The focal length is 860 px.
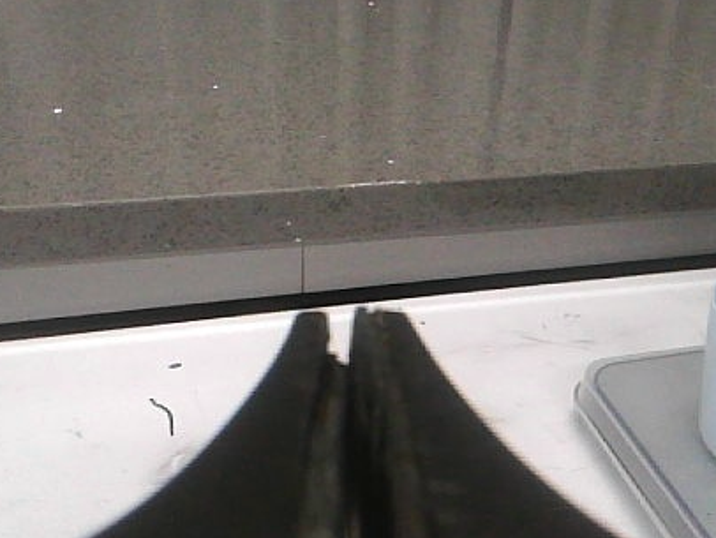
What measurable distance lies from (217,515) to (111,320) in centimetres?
53.6

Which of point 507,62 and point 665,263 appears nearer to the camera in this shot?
point 665,263

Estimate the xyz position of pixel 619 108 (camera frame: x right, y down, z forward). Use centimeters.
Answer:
(21.2, -13.0, 69.2)

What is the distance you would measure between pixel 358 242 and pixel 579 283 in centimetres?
17.4

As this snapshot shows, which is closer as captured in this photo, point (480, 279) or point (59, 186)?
point (59, 186)

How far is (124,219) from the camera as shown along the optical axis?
0.540 m

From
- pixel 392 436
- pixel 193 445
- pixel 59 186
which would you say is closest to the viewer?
pixel 392 436

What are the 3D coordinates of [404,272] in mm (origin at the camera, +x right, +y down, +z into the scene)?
(33, 2, 616)

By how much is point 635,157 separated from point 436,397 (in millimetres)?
558

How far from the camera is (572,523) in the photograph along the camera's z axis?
0.241ft

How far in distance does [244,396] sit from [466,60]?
15.94 inches

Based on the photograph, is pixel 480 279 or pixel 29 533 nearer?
pixel 29 533

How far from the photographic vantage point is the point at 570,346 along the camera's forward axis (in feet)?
1.912

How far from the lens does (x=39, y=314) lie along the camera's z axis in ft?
1.866

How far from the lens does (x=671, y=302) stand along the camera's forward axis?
63.0 centimetres

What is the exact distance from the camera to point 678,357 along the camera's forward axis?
1.684ft

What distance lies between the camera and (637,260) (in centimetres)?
65.9

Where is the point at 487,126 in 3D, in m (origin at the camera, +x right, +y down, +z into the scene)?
(0.100, -0.109, 0.656)

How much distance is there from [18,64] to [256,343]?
14.13 inches

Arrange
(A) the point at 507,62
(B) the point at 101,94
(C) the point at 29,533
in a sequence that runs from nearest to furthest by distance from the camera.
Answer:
(C) the point at 29,533 → (B) the point at 101,94 → (A) the point at 507,62

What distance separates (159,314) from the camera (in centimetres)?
59.3

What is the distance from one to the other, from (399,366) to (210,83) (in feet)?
2.119

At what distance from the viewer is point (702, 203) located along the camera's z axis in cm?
62.8
